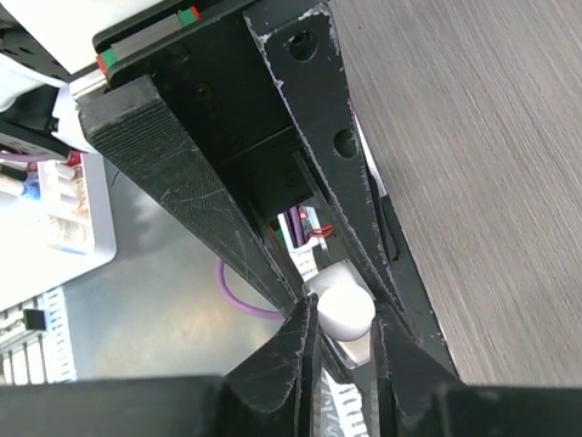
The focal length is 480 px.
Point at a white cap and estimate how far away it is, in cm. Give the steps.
Location: (345, 307)
Opposite edges: (346, 283), (346, 341)
Span in the image = 341 - 283 = 58 px
Actual span: about 1.6 cm
Depth = focal length * actual span / span in the image = 480 * 1.6 / 58 = 13.2 cm
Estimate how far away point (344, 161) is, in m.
0.149
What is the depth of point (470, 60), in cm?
49.8
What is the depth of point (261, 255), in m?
0.153
